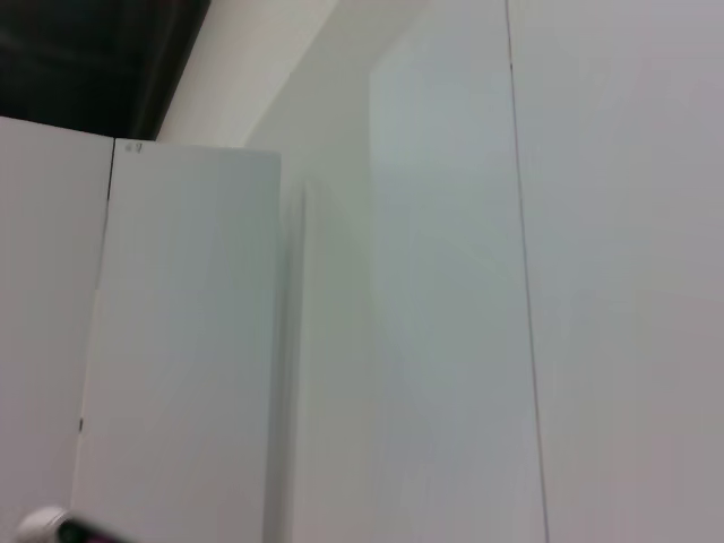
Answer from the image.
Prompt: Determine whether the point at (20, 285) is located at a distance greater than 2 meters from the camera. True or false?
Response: False

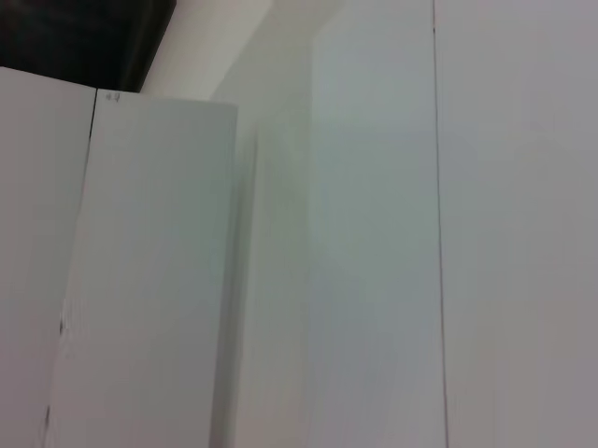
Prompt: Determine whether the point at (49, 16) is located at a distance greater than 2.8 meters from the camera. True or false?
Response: True

